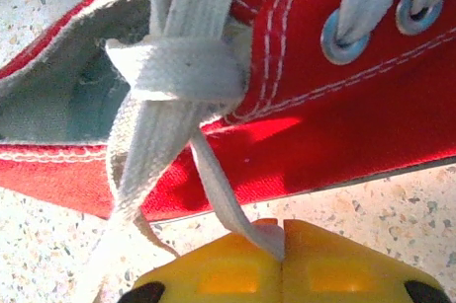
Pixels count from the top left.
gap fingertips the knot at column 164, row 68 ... 56mm
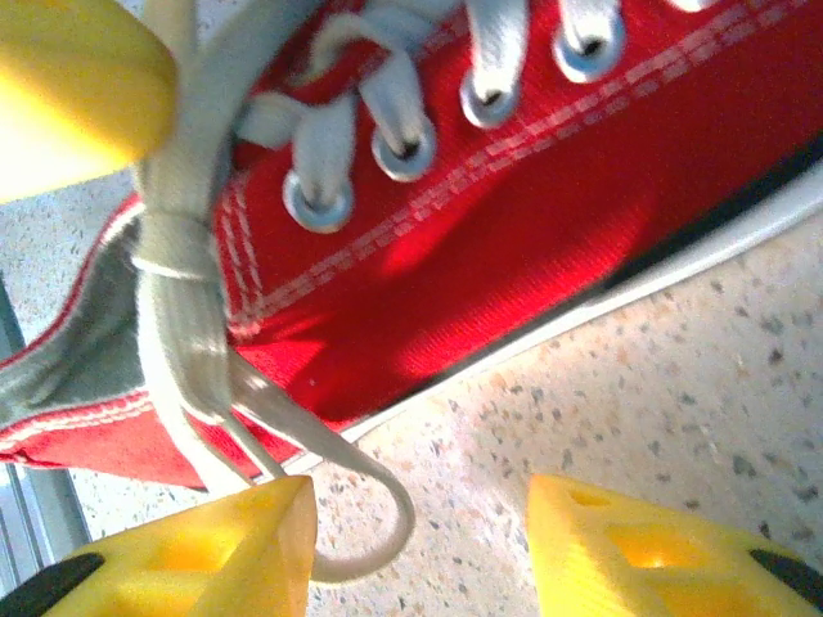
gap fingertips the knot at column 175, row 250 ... 60mm
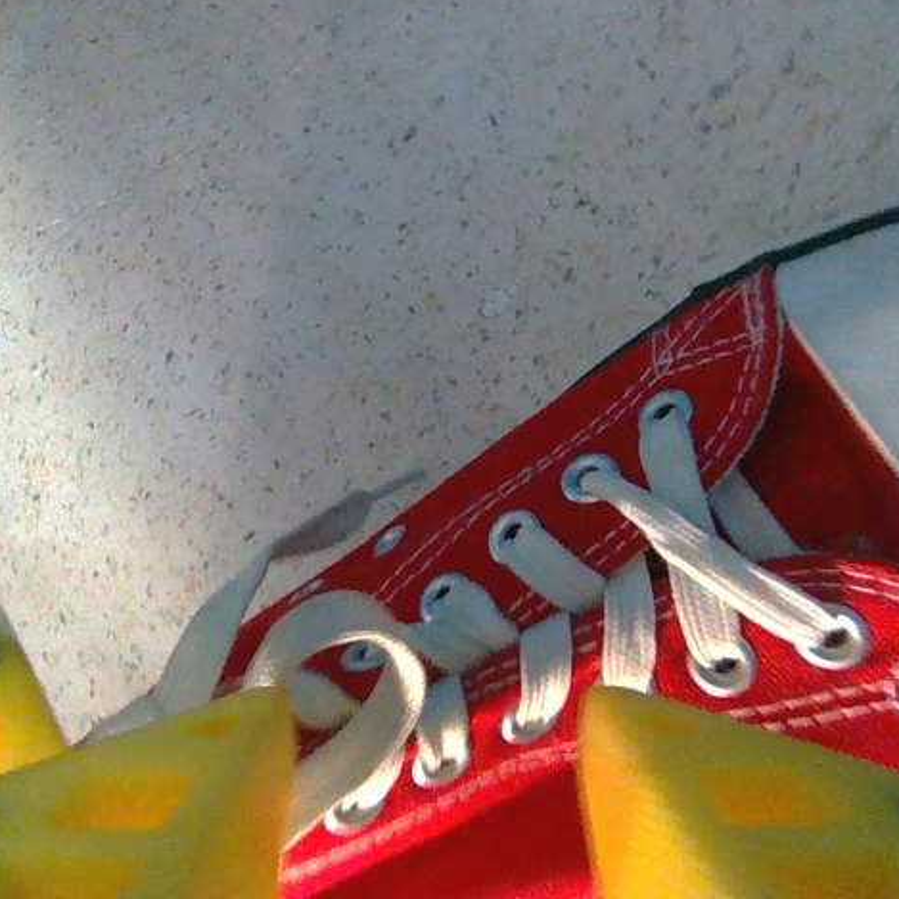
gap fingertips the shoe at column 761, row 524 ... 58mm
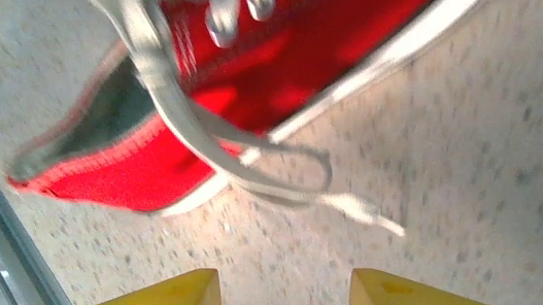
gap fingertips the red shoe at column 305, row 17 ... 79mm
